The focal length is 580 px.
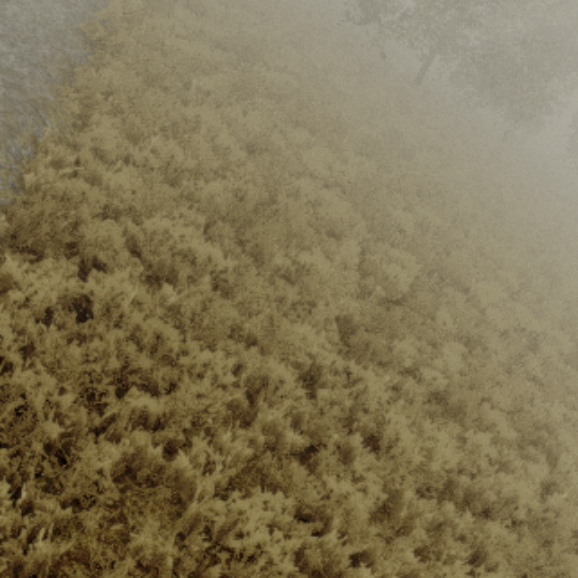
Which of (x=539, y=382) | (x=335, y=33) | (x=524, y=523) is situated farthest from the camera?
(x=335, y=33)

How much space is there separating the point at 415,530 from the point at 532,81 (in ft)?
78.1

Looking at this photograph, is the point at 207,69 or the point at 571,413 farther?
the point at 207,69

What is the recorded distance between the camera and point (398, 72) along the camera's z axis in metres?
30.0

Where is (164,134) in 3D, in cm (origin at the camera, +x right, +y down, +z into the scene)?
(-200, -251, 1006)

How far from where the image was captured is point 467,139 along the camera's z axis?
1059 inches

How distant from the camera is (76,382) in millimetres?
4555

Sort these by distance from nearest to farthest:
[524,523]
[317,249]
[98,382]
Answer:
[98,382]
[524,523]
[317,249]

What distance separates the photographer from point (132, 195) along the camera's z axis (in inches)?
279

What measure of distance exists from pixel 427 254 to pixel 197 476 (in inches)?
292

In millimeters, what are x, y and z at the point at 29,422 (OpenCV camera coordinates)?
(-1785, 950, 4157)

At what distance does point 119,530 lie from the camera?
4.23 meters

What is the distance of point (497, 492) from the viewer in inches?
253

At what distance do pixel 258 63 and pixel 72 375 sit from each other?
13239 mm

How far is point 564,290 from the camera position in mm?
13878

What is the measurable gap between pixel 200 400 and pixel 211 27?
12.5 m

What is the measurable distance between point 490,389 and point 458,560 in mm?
3494

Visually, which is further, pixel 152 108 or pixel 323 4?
pixel 323 4

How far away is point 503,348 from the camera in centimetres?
949

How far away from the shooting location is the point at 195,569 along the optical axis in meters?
3.99

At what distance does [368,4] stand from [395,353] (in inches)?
801

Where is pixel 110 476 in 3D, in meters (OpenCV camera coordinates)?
(-1.35, 1.46, 4.49)

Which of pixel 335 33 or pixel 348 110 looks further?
pixel 335 33
